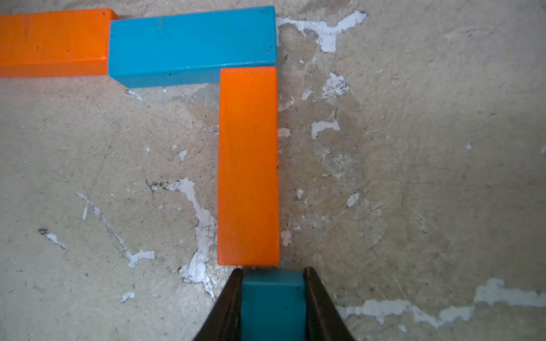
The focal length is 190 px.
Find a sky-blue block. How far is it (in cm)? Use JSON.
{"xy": [173, 50], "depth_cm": 9.9}
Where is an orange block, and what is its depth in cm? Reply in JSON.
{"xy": [247, 147], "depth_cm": 9.2}
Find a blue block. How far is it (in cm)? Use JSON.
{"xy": [268, 291], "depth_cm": 8.1}
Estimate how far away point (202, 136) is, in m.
0.110
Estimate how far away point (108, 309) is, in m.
0.103
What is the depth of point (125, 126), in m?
0.113
